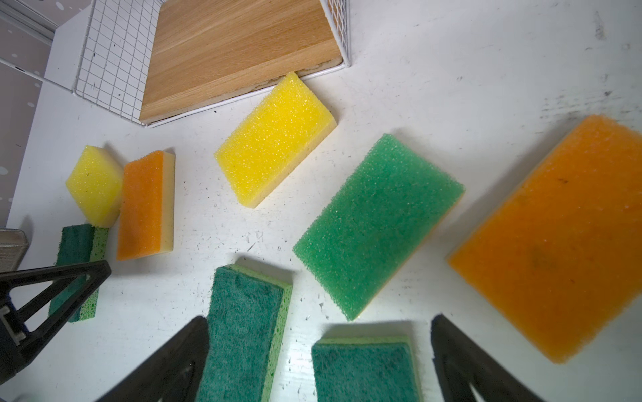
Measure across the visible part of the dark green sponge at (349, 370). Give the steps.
True size: about 6.8 cm
Edge pixels: (314, 371), (413, 369)
Apparent size = sqrt((413 - 314)^2 + (371 - 369)^2) = 99 px
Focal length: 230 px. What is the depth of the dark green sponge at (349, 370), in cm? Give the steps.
Distance = focal length * true size / apparent size = 230 * 6.8 / 99 = 15.8 cm
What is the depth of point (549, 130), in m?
0.152
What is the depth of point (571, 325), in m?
0.117
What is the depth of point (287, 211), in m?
0.216
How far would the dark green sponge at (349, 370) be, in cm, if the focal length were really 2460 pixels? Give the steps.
Distance = focal length * true size / apparent size = 2460 * 6.8 / 99 = 169.0 cm
